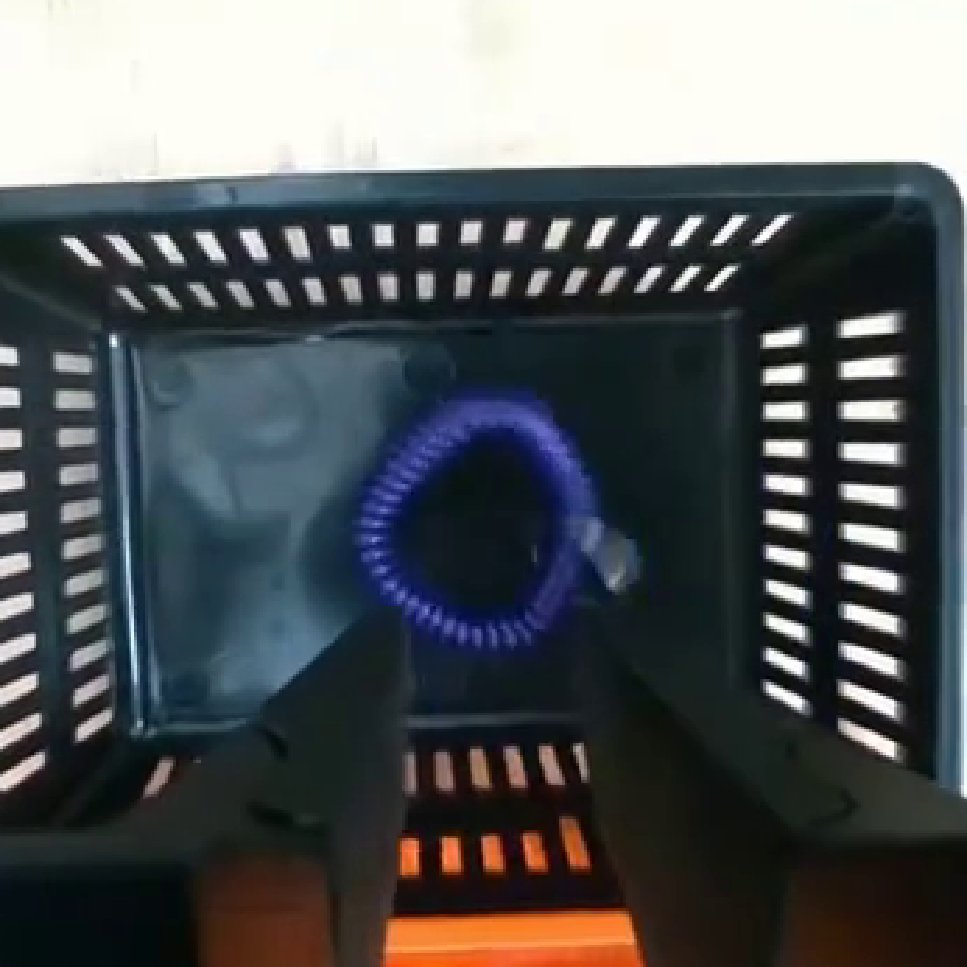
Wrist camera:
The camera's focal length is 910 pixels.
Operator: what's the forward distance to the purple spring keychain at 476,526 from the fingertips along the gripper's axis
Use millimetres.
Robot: 72 mm
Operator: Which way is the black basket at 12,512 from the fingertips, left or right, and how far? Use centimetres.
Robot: 7.9 cm to the left
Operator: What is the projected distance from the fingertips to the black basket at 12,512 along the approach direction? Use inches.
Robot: 1.8 in
